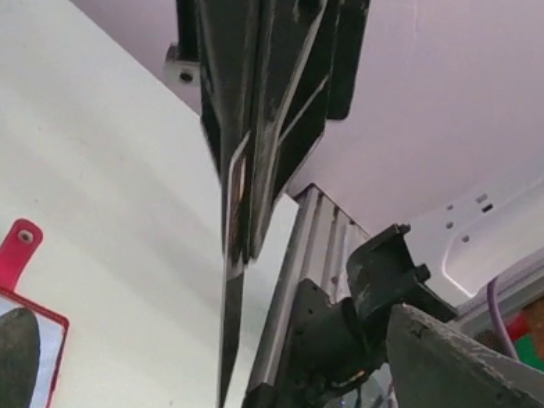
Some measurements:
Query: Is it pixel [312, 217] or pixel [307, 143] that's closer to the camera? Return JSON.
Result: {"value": "pixel [307, 143]"}
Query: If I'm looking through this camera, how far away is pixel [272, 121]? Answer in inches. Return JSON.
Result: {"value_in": 7.6}
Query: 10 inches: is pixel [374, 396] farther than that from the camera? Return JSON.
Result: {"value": true}
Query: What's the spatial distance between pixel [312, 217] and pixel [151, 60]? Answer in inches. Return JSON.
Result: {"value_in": 11.3}
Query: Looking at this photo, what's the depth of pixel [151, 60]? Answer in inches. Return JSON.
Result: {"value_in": 30.2}
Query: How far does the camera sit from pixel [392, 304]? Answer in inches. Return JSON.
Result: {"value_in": 18.6}
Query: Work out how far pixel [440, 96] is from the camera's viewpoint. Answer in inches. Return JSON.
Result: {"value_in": 29.3}
